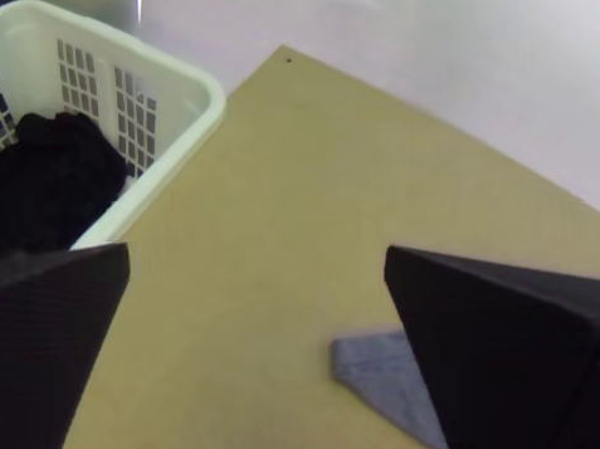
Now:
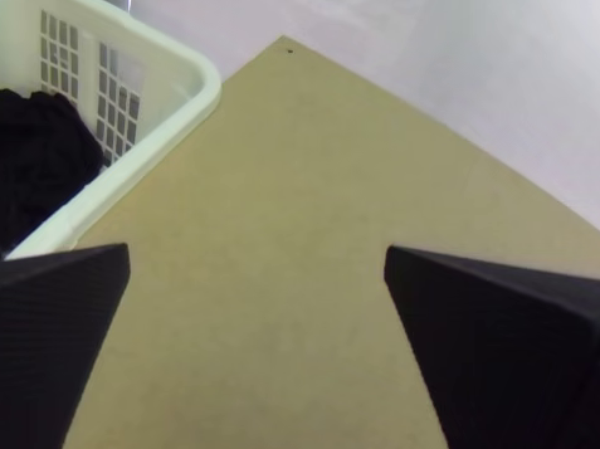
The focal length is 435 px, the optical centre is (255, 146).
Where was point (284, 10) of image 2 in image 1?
[285, 20]
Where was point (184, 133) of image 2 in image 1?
[196, 148]
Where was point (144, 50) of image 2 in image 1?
[155, 73]
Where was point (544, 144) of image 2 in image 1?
[539, 129]
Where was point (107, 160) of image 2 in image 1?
[131, 171]
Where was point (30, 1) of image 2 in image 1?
[46, 32]
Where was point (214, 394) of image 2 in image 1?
[231, 372]
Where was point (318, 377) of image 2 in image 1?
[321, 355]
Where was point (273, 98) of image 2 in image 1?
[275, 109]
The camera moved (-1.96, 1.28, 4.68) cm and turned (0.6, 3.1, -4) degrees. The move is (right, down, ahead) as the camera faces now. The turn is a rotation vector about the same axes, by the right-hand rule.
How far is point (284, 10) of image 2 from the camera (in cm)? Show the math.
Match in image 1: (285, 20)
Lens distortion: small
With the camera's turn undone = (285, 20) rotated by (-0.6, -3.1, 4) degrees = (270, 27)
Shift in y = 27 - 10 = 17 px
Pixels from centre = 27 - 146 = -119 px
Depth = (focal length * move down - pixels from centre * move ahead) / shift = (435 * 1.28 - (-119) * 4.68) / 17 = (556.8 - (-556.92)) / 17 = 1113.72 / 17 = 65.5 cm
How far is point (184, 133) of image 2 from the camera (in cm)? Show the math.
Match in image 1: (196, 148)
Lens distortion: small
With the camera's turn undone = (196, 148) rotated by (-0.6, -3.1, 4) degrees = (172, 148)
Shift in y = 148 - 133 = 15 px
Pixels from centre = 148 - 146 = 2 px
Depth = (focal length * move down - pixels from centre * move ahead) / shift = (435 * 1.28 - 2 * 4.68) / 15 = (556.8 - 9.36) / 15 = 547.44 / 15 = 36.5 cm
